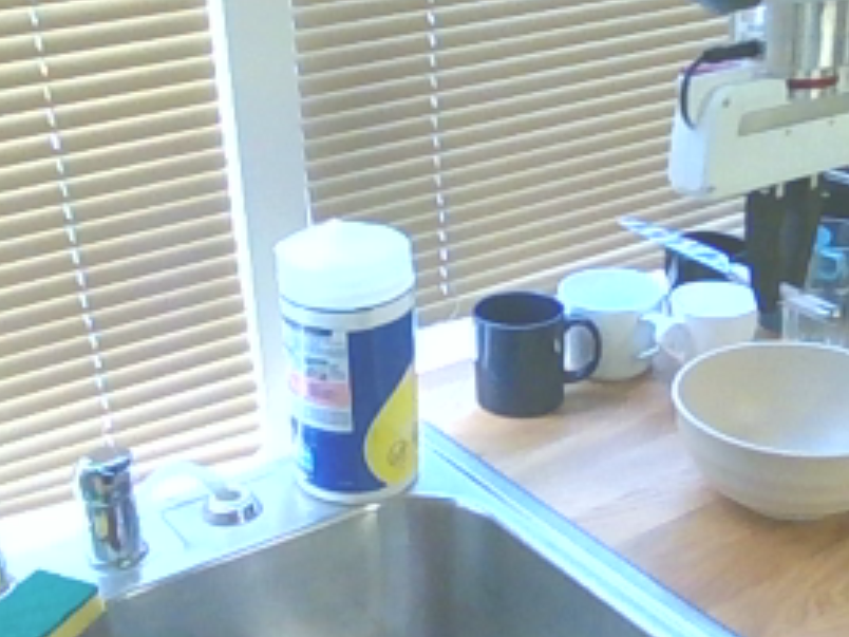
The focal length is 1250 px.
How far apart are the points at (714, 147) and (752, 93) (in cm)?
4.5
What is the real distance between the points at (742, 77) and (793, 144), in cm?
6.9
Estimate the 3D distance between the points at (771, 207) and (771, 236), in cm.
2.2
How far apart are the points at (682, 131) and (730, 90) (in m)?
0.039
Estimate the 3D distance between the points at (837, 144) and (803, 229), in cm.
6.4
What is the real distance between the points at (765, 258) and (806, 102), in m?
0.112
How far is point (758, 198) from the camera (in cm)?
86.9
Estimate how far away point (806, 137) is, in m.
0.854
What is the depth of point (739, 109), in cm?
81.2
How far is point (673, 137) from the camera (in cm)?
82.5
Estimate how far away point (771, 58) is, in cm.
81.5
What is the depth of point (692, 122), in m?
0.810
